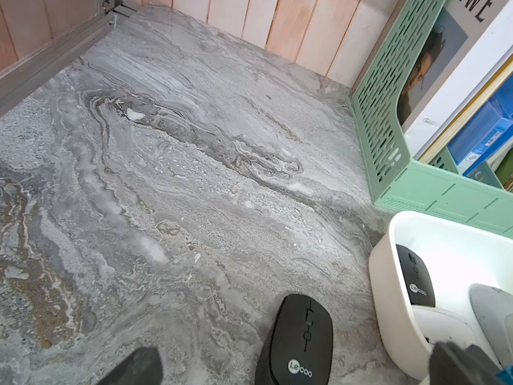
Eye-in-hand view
If the gripper moves 4 centimetres in the direction it points, is it still short of the black mouse at 296,360, or not? (yes/no)
Answer:
Yes
how far is the black mouse at 296,360 off the gripper centerline, left or right in cm?
Answer:
Right by 0.1 centimetres
Gripper-frame vertical error to the black mouse at 296,360 in cm?
Answer:
Down by 12.4 centimetres
